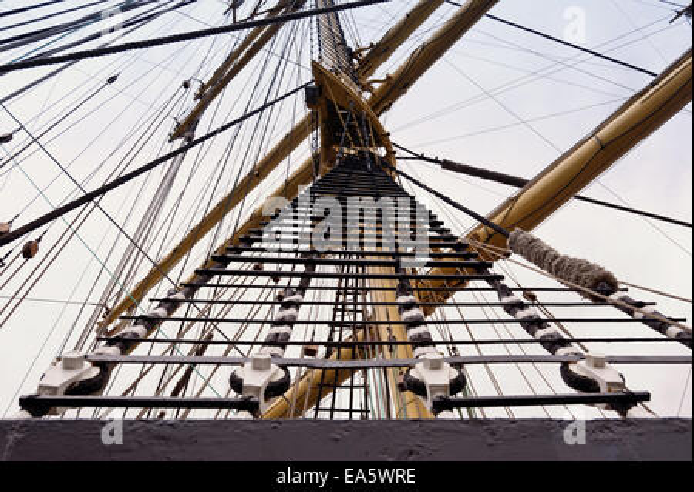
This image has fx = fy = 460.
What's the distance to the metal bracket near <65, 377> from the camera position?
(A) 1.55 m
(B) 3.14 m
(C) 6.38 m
A
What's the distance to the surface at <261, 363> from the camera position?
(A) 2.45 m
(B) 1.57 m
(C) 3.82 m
B
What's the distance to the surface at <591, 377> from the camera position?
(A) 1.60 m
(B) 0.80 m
A
